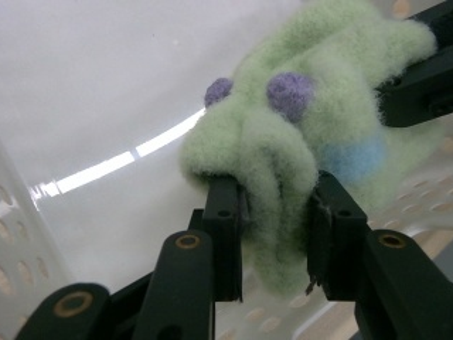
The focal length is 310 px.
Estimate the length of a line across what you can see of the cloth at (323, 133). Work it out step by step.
Physical size ≈ 7.0 cm
Edge pixels: (245, 59), (390, 197)
Apparent size = √((390 - 245)² + (197 - 59)²) = 200 px
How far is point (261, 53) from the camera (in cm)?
10.5
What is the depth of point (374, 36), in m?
0.096
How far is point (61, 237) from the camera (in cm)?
13.3
